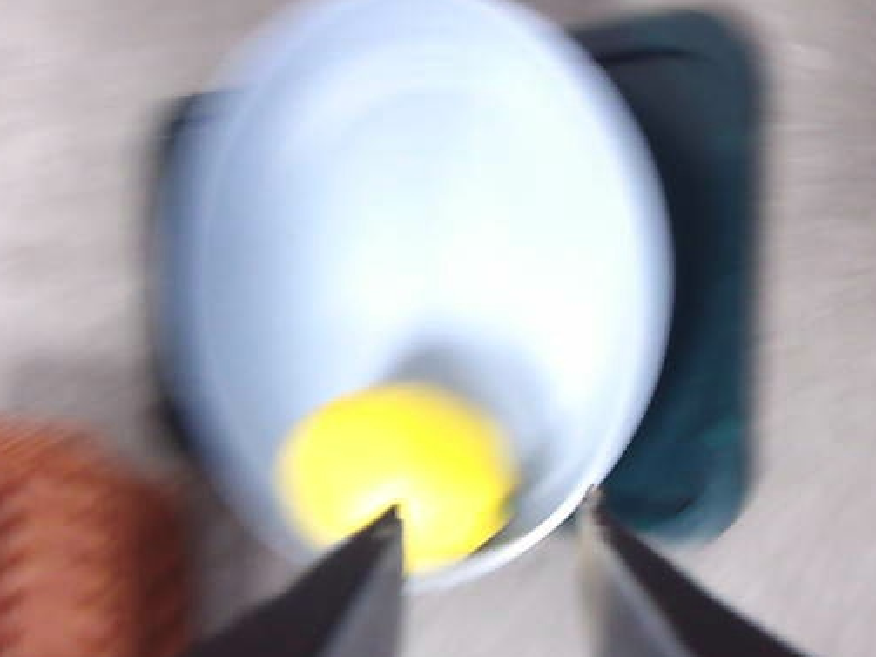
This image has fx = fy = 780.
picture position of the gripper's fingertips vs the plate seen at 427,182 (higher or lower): Lower.
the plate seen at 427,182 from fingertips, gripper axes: Left 2.4 cm; up 3.5 cm; forward 17.4 cm.
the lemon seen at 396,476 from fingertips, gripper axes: Left 3.0 cm; down 4.1 cm; forward 10.0 cm.
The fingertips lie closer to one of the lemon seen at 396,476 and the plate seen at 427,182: the lemon.
